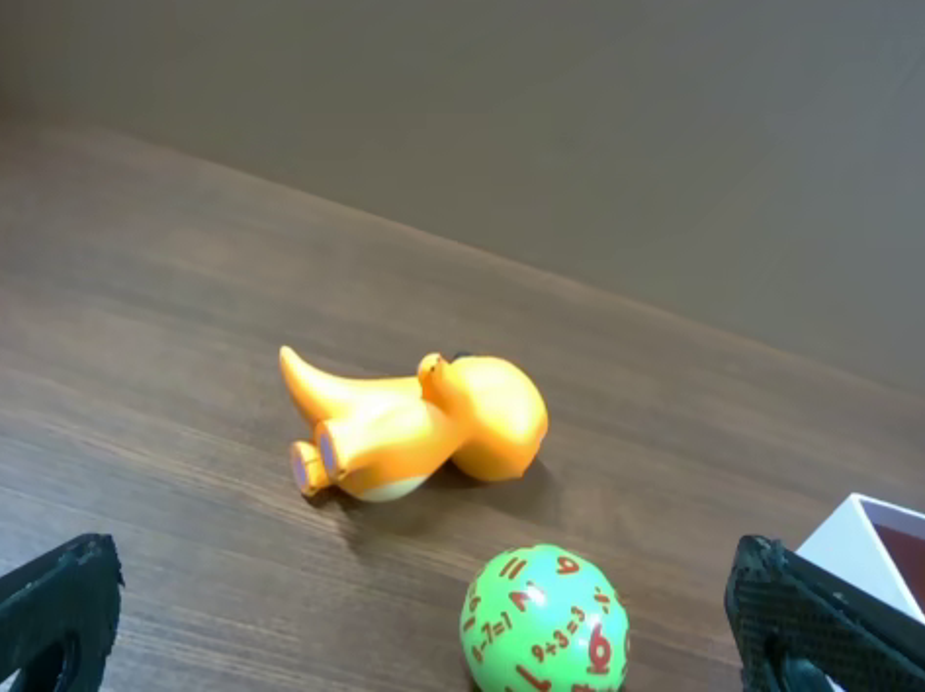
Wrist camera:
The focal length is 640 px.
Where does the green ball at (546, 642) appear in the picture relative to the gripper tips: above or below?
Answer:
In the picture, the green ball at (546, 642) is below the gripper tips.
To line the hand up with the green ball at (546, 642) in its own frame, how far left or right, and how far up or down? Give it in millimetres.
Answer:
Shift 42 mm right and 121 mm down.
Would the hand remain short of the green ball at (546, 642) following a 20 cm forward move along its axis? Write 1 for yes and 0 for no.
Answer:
0
